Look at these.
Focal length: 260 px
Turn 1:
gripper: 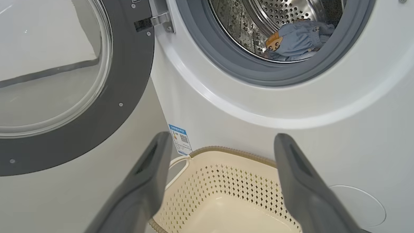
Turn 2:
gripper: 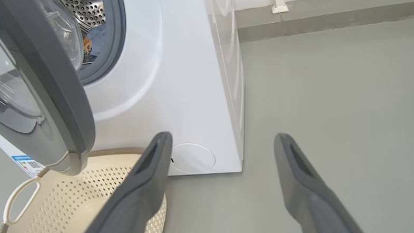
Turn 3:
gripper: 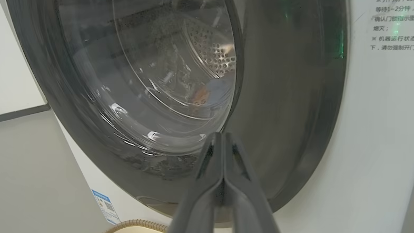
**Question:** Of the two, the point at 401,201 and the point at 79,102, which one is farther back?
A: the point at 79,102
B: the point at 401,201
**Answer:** A

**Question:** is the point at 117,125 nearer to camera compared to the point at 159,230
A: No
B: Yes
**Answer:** B

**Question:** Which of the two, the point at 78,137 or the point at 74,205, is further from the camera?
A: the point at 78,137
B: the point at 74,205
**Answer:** B

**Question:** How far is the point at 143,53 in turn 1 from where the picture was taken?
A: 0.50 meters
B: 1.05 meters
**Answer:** A

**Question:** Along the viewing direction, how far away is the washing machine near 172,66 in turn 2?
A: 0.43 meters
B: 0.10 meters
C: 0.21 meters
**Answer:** A

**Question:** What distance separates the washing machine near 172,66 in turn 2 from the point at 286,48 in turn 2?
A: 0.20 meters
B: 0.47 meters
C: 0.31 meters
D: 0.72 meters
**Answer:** D

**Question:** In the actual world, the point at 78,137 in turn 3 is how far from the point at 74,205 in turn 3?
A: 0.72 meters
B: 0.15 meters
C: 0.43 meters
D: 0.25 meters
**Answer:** C

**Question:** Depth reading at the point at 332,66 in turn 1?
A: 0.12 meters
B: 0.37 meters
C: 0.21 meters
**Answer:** B

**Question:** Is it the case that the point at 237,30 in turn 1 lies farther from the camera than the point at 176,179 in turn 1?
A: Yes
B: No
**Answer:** A

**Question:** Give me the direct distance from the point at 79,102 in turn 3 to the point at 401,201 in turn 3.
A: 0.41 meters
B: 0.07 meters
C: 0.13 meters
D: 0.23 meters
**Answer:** A

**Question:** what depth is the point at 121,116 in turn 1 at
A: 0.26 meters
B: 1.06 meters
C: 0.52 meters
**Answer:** C

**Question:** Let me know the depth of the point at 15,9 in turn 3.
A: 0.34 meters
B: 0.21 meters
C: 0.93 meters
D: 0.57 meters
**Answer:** A

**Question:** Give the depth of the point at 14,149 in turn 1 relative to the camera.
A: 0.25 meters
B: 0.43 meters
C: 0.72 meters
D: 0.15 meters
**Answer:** B

